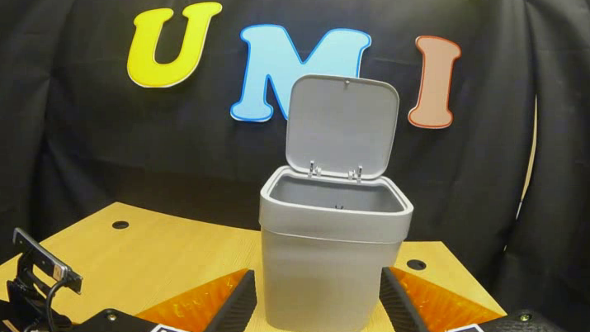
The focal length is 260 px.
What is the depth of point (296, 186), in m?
0.466
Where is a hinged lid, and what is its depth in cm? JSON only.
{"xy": [340, 124], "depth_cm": 43.6}
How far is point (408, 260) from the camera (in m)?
0.614
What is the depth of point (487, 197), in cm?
69.4
